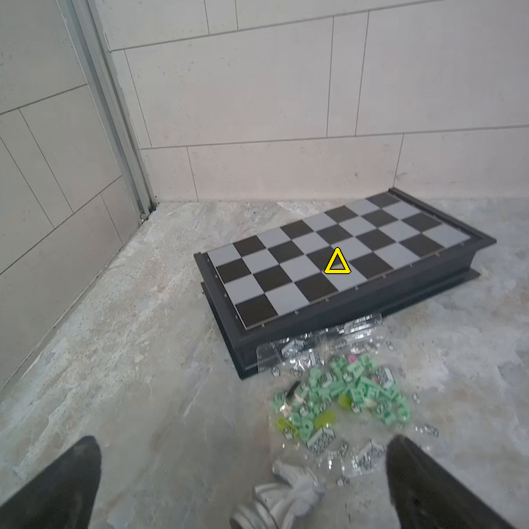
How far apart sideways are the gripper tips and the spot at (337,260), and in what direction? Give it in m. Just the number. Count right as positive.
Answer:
0.091
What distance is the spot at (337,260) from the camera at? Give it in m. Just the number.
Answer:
0.269
